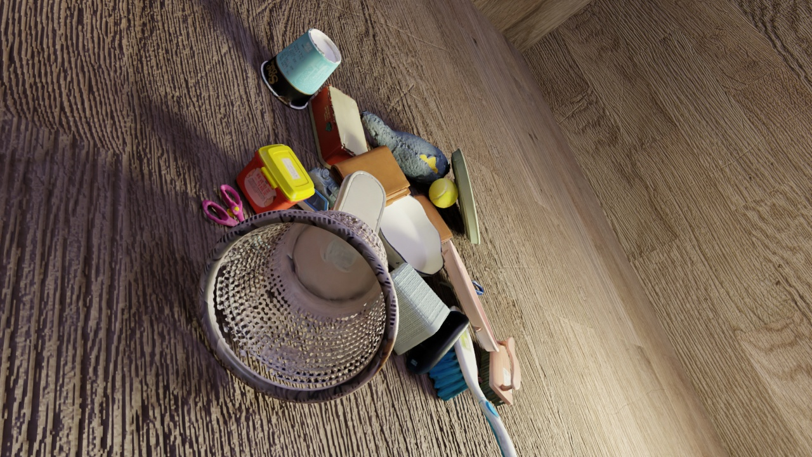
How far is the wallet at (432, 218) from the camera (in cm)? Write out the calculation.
Opposite edges: (418, 194), (448, 240)
True span ≈ 12.0 cm
Span in pixels = √((448 - 418)² + (240 - 194)²) = 55 px
Focal length ≈ 580 px
Distance from the camera = focal length × true span / span in pixels = 580 × 12.0 / 55 = 126.5 cm
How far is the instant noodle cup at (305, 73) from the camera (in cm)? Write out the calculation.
Opposite edges: (273, 95), (330, 38)
True span ≈ 14.8 cm
Span in pixels = √((330 - 273)² + (95 - 38)²) = 81 px
Distance from the camera = focal length × true span / span in pixels = 580 × 14.8 / 81 = 106.0 cm
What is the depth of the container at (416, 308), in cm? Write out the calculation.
Opposite edges: (403, 263), (403, 353)
True span ≈ 14.7 cm
Span in pixels = 353 - 263 = 90 px
Distance from the camera = focal length × true span / span in pixels = 580 × 14.7 / 90 = 94.7 cm
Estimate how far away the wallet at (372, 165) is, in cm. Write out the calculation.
Opposite edges: (337, 180), (391, 152)
True span ≈ 10.9 cm
Span in pixels = √((391 - 337)² + (180 - 152)²) = 61 px
Distance from the camera = focal length × true span / span in pixels = 580 × 10.9 / 61 = 103.6 cm
